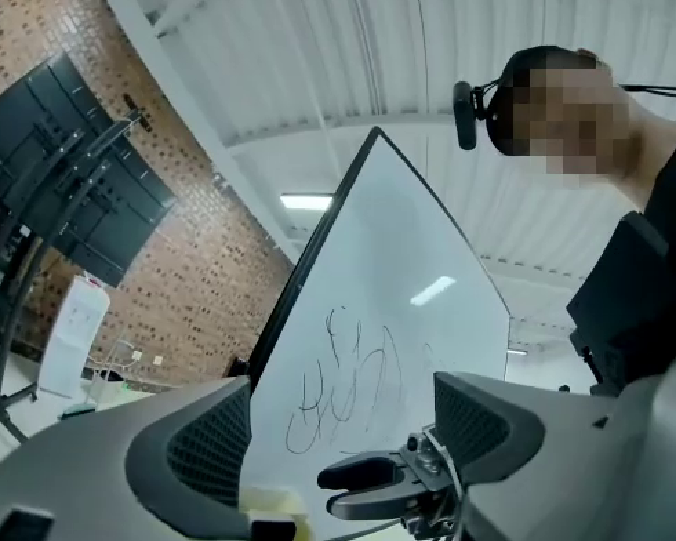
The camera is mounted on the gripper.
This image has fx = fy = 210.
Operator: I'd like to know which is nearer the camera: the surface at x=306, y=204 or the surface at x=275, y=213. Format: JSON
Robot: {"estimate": "surface at x=306, y=204"}
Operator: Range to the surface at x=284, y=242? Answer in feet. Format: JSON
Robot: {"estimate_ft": 10.8}
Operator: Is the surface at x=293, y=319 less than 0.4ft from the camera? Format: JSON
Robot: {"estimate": false}
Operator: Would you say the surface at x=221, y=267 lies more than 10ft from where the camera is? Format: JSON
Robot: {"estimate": false}
